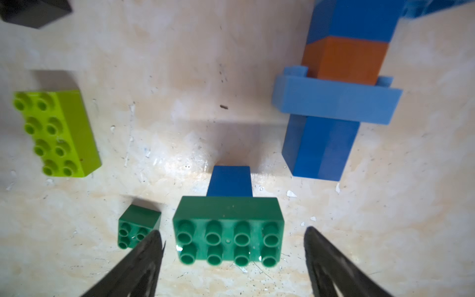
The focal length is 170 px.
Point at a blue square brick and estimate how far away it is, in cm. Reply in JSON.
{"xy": [229, 180], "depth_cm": 12.9}
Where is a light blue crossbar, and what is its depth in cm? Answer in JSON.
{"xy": [337, 105], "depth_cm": 9.4}
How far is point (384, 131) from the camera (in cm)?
13.0
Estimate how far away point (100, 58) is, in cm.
12.2
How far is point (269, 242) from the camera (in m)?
0.09
